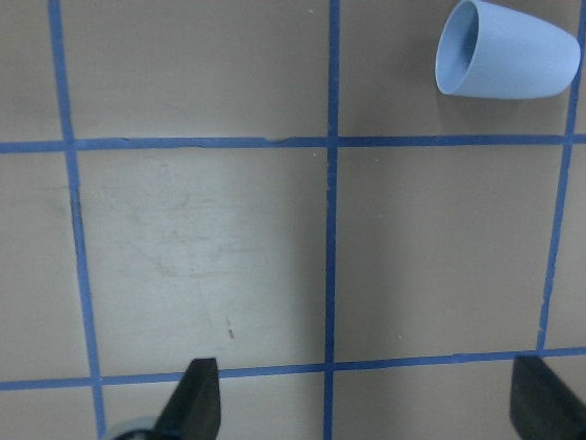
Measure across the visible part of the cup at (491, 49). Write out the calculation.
Actual size ≈ 12.5 cm
Edge pixels: (439, 45), (580, 56)
Size in pixels = √((580 − 439)² + (56 − 45)²) = 141 px
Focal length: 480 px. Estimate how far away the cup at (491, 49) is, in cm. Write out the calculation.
Distance from the camera = focal length × actual size / size in pixels = 480 × 12.5 / 141 = 42.6 cm
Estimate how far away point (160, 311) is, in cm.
44.3
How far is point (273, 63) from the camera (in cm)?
42.0
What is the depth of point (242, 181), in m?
0.436
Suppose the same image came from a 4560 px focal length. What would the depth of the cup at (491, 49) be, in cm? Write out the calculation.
Distance from the camera = focal length × actual size / size in pixels = 4560 × 12.5 / 141 = 404.3 cm
